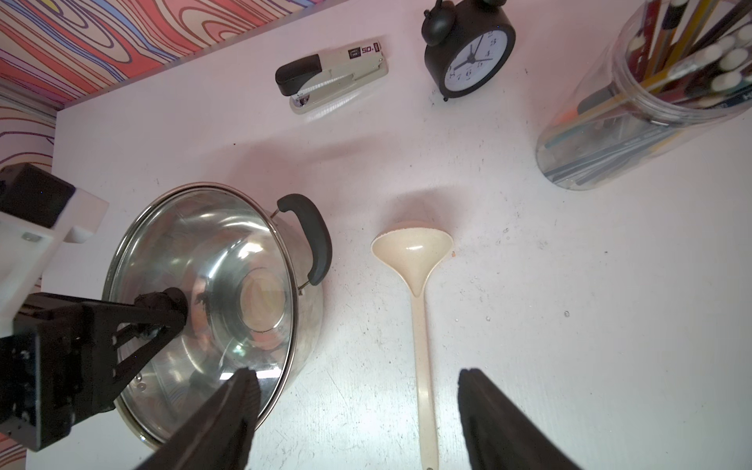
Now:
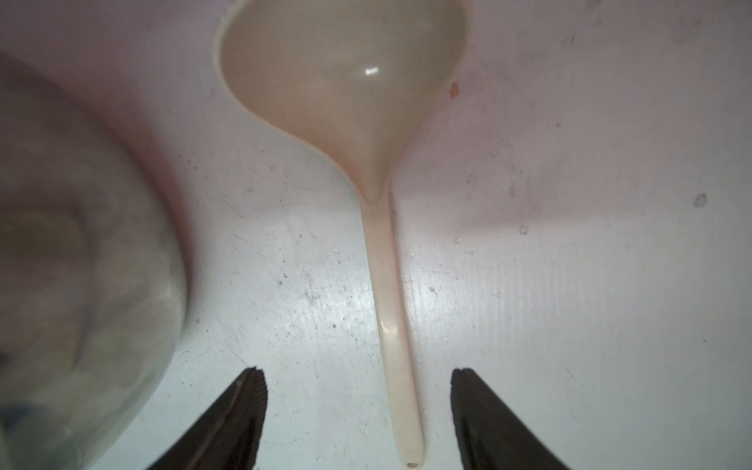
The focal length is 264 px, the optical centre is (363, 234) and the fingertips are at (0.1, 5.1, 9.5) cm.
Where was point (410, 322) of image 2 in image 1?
[432, 364]
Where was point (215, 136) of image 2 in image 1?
[348, 258]
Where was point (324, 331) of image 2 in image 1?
[383, 365]
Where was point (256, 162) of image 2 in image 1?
[364, 271]
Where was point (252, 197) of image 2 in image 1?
[359, 287]
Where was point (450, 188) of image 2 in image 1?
[452, 294]
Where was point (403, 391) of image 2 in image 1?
[426, 410]
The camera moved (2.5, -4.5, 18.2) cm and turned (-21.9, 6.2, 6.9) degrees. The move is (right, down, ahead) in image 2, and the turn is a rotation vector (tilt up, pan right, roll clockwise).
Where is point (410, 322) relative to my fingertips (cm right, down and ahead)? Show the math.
Match in image 1: (432, 364)
Lens distortion: small, but non-square pixels can throw off triangulation
Depth ≈ 16.9 cm
Right of the camera ≈ 3.1 cm
Down from the camera ≈ 5.3 cm
Offset = (right, down, depth) − fingertips = (3.1, 5.3, 16.9) − (0.1, 5.1, 9.5) = (3.0, 0.2, 7.4) cm
Would the fingertips close on that exact spot? no
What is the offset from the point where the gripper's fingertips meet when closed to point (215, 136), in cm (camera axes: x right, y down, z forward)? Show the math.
Match in image 1: (348, 258)
Lens distortion: small
With the camera's turn undone = (348, 258) rotated by (21.9, -6.2, -6.9) degrees = (314, 158)
Shift in x = 314 − 215 = 99 px
Pixels from centre = 314 − 363 = -49 px
Depth = (focal length × move right − pixels from centre × move ahead) / shift = (264 × 2.5 − (-49) × 18.2) / 99 = (660 − (-891.8)) / 99 = 1551.8 / 99 = 15.7 cm
Right of the camera ≈ -8.8 cm
Down from the camera ≈ -5.4 cm
Offset = (right, down, depth) − fingertips = (-8.8, -5.4, 15.7) − (0.1, 5.1, 9.5) = (-8.9, -10.5, 6.2) cm
Would the fingertips close on that exact spot? no
